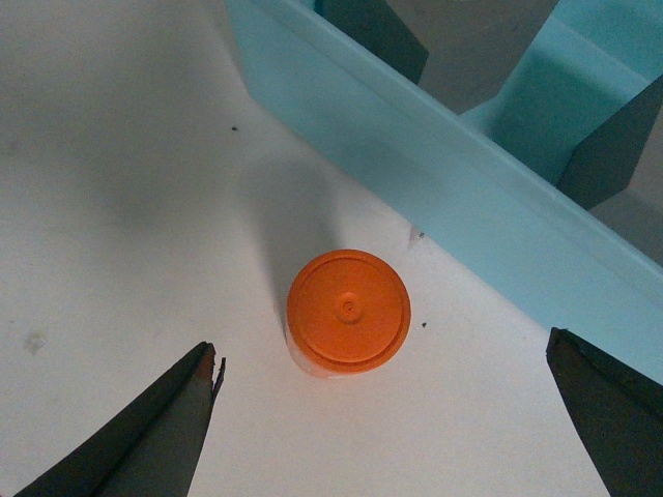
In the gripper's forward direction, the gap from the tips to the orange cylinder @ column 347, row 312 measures 45 mm.
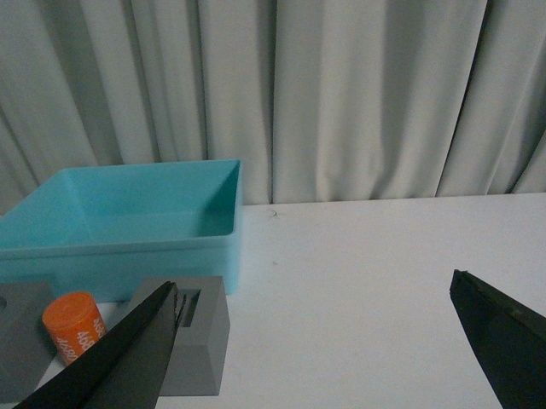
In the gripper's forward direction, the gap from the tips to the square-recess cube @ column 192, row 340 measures 124 mm.
